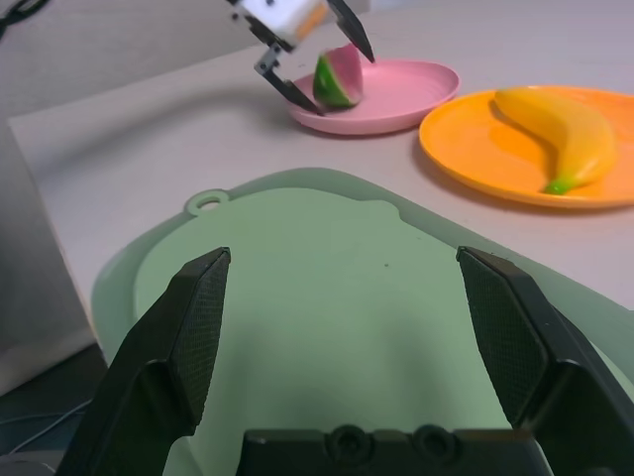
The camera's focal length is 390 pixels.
depth at the wedge:
15.9 inches
estimated width of the wedge:
2.2 inches
